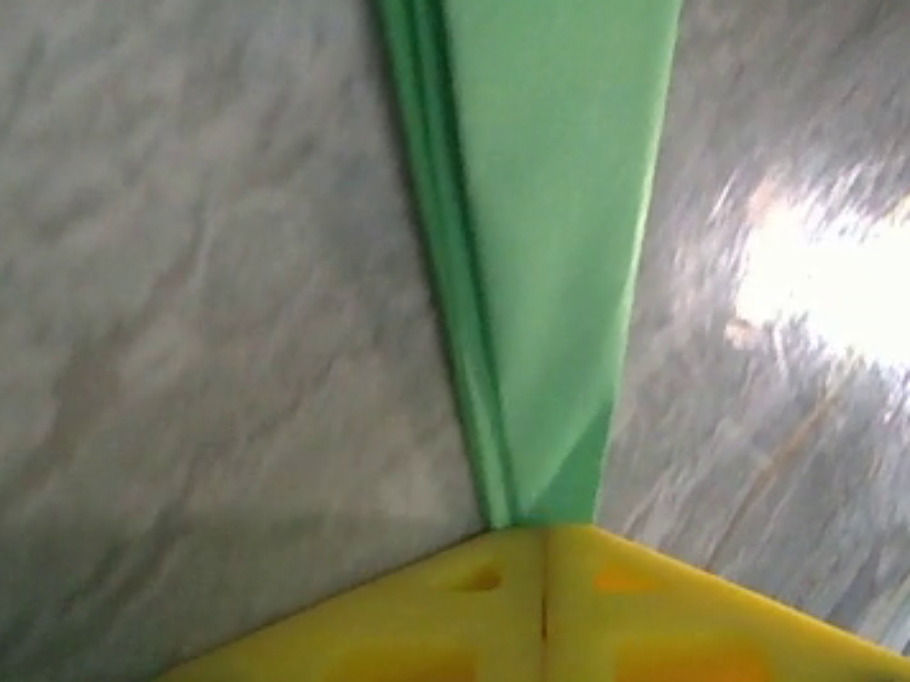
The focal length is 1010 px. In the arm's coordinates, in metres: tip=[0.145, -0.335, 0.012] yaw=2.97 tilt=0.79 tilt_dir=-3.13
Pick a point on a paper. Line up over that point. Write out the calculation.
Paper: pixel (550, 29)
Where the gripper would land: (522, 575)
Gap right in the picture ≈ 0.001 m
Gap up in the picture ≈ 0.051 m
Picture right, in the arm's axes = (cos(yaw), sin(yaw)) = (cos(2.97), sin(2.97)) = (-0.985, 0.171)
Picture up, in the arm's axes = (-sin(yaw), cos(yaw)) = (-0.171, -0.985)
Move = gap right × picture right + gap up × picture up = 0.001 × (-0.985, 0.171) + 0.051 × (-0.171, -0.985) = (-0.010, -0.050) m
Goal = tip + move = (0.145, -0.335) + (-0.010, -0.050) = (0.135, -0.385) m
Length of the move = √((-0.010)² + (-0.050)²) = 0.051 m
Lined up before moving (within 0.02 m)? 0.051 ≥ 0.02, so no
